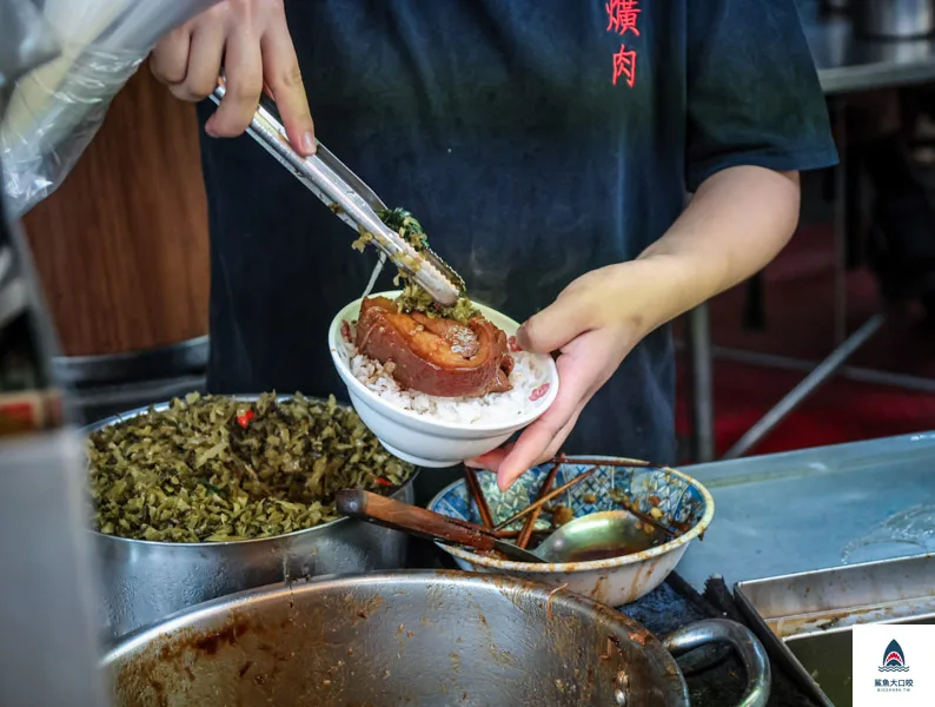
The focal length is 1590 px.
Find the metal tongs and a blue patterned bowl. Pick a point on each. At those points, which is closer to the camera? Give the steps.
Metal tongs: pixel (352, 203), depth ≈ 85.4 cm
Blue patterned bowl: pixel (587, 502), depth ≈ 94.6 cm
Compare the depths: 85.4 < 94.6
Closer to the camera: metal tongs
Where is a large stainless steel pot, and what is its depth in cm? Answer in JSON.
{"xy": [229, 563], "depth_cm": 78.8}
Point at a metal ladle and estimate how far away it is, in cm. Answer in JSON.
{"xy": [473, 536], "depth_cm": 84.3}
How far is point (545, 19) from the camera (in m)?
1.04
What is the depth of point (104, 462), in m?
0.89
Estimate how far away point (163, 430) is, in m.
0.92
